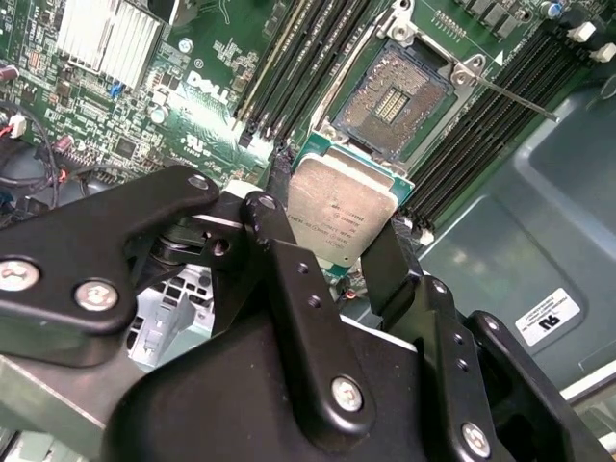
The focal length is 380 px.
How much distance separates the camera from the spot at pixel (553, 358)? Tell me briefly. Estimated at 17.5 cm.
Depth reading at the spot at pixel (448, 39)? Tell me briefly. 21.6 cm, roughly.
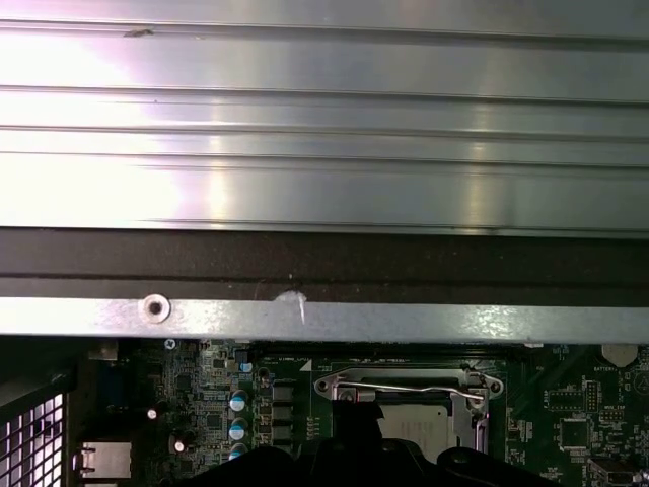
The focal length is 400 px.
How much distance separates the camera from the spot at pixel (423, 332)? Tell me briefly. Estimated at 6.9 cm.
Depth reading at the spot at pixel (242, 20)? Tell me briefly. 24.5 cm, roughly.
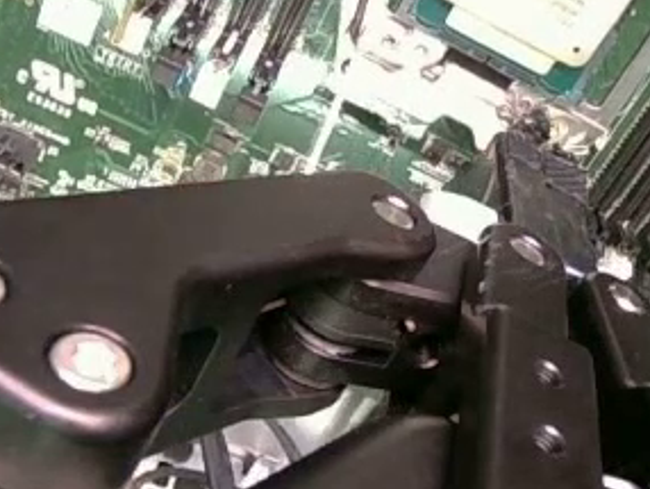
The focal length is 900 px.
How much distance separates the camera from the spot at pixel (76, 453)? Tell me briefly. Estimated at 7.0 cm.
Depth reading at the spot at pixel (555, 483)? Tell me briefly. 7.9 cm, roughly.
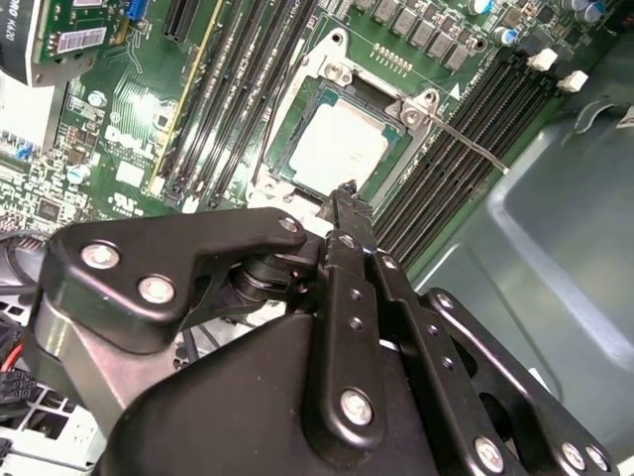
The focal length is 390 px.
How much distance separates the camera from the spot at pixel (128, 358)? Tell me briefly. Estimated at 6.7 cm.
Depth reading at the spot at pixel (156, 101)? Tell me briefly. 19.9 cm, roughly.
